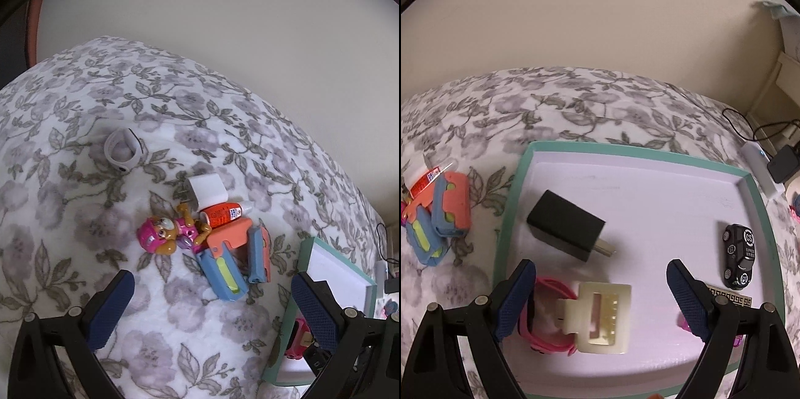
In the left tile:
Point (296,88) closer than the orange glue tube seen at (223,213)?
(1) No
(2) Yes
1
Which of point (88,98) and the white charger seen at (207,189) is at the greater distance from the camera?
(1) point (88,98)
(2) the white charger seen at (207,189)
1
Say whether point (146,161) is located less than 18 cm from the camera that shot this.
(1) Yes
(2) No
2
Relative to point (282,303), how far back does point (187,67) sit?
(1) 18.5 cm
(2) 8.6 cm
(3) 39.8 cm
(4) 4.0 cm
1
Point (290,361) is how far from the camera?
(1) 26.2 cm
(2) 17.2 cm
2
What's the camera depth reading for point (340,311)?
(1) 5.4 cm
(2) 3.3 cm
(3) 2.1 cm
1
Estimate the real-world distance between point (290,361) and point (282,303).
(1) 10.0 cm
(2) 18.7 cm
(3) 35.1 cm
1
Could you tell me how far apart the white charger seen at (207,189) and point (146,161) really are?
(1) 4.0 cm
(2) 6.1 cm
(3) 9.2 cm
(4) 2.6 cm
3
